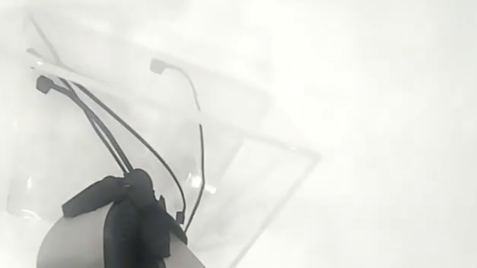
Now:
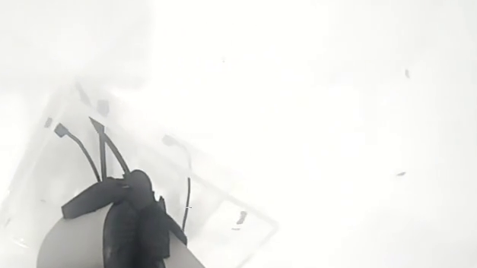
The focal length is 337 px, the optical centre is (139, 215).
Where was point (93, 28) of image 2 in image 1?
out of view
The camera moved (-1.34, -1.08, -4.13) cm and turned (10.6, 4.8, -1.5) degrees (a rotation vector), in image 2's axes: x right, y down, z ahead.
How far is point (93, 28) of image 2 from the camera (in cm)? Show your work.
In image 1: out of view, so can't triangulate
Estimated depth ~ 13.0 cm
